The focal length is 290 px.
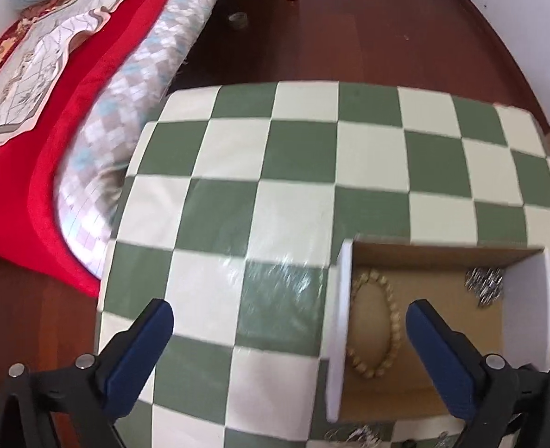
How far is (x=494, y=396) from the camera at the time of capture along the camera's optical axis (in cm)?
4.6

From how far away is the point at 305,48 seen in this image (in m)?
0.967

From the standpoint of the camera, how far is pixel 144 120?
15.01 inches

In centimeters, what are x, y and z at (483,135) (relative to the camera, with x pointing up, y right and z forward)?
(10.8, 25.6, 26.8)

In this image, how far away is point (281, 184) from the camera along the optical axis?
0.279 m

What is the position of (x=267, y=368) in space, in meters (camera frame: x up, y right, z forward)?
(-0.125, -0.008, 0.224)

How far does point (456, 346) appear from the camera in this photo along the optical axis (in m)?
0.069

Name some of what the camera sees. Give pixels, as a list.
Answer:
- red blanket (53, 98)
- bead bracelet (372, 321)

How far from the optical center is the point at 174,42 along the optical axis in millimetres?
427

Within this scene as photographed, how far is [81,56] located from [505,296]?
71.1 centimetres

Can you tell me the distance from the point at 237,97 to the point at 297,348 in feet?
0.948

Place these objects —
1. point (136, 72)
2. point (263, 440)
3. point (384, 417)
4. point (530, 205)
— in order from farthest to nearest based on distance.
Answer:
point (136, 72) > point (530, 205) > point (263, 440) > point (384, 417)

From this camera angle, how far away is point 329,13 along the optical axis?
1051 mm

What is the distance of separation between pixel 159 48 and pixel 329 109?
1.122 ft

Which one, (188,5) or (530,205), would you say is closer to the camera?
(530,205)

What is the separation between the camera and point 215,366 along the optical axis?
22.9 cm

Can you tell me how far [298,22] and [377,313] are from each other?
1.282 meters

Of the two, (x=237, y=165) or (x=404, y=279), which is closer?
(x=404, y=279)
